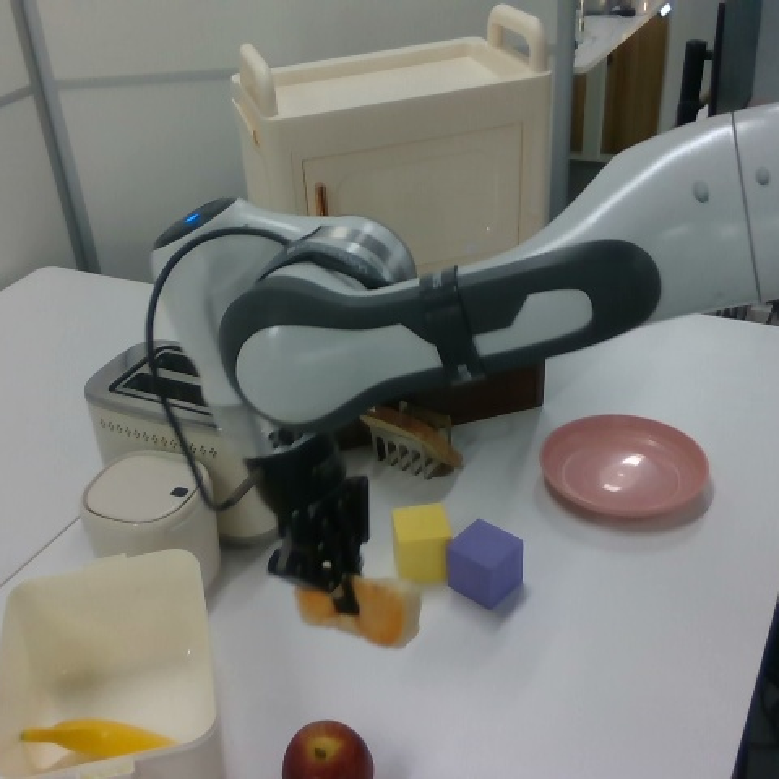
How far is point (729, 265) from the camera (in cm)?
54.1
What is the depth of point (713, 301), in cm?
56.3
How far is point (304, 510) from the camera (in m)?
0.77
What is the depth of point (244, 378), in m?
0.59
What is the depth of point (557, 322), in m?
0.55
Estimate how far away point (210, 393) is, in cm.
72.4
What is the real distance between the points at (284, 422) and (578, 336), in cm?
18.1
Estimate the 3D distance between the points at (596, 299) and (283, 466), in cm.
29.1
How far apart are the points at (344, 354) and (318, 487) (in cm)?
20.6
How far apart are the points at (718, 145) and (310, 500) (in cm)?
38.0
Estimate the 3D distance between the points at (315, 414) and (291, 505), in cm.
18.0
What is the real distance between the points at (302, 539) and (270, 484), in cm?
5.4
